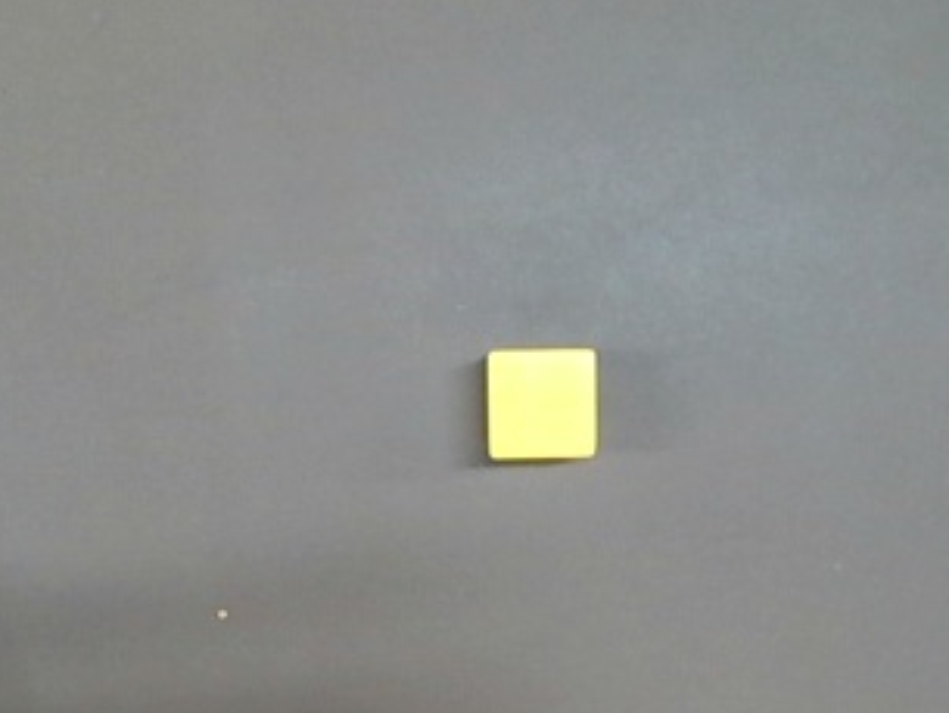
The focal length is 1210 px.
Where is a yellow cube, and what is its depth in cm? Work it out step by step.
Position in the image: (539, 387)
Opposite edges: (541, 350), (541, 459)
Span in the image = 459 - 350 = 109 px
Physical span ≈ 5.0 cm
Distance = focal length · physical span / span in the image = 1210 · 5.0 / 109 = 55.5 cm
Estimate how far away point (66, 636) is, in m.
0.623
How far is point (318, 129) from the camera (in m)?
0.583
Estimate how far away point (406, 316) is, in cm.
59.4
